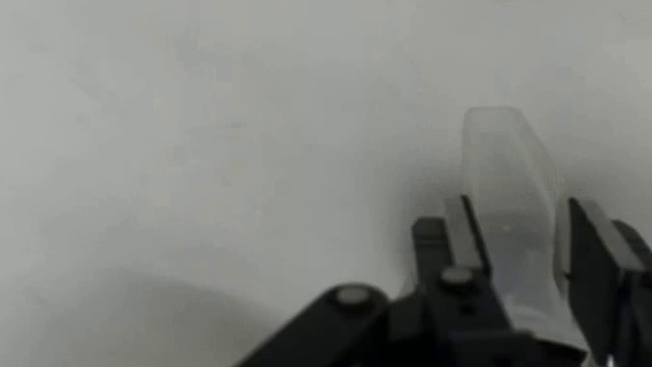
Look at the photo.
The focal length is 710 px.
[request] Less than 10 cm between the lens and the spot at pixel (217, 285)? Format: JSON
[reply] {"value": false}
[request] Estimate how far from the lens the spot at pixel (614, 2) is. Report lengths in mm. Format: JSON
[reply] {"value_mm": 234}
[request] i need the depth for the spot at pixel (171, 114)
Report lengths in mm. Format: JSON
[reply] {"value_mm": 266}
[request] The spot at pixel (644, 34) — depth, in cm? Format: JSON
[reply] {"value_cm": 23.6}
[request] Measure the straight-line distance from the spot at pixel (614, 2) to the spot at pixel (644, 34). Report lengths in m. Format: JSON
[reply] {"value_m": 0.016}
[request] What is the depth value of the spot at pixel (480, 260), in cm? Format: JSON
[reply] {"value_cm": 13.7}
